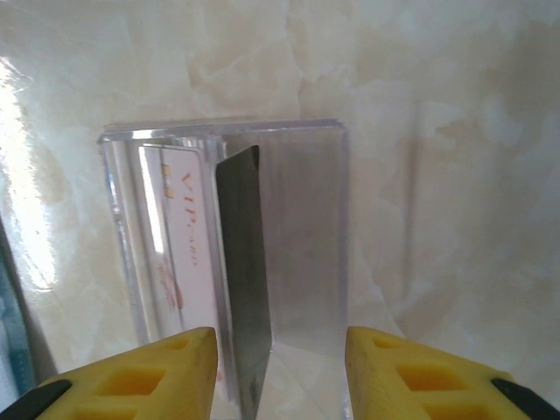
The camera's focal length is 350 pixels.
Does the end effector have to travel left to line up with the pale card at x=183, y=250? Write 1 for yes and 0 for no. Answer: 1
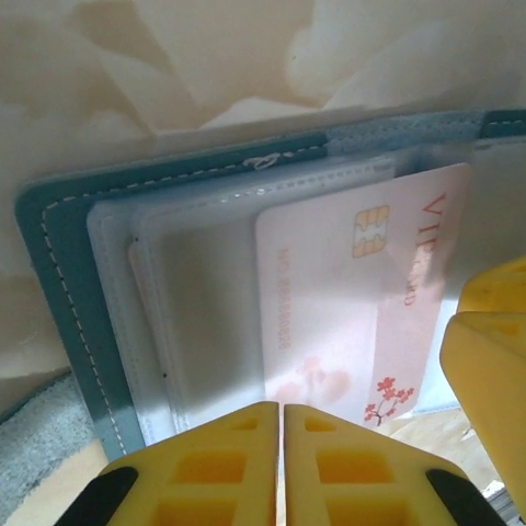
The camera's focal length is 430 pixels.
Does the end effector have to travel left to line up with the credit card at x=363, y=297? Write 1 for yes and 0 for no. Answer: 0
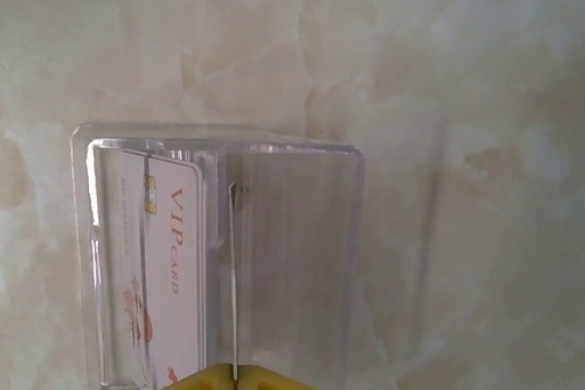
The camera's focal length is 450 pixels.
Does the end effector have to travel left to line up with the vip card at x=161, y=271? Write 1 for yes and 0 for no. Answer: 1
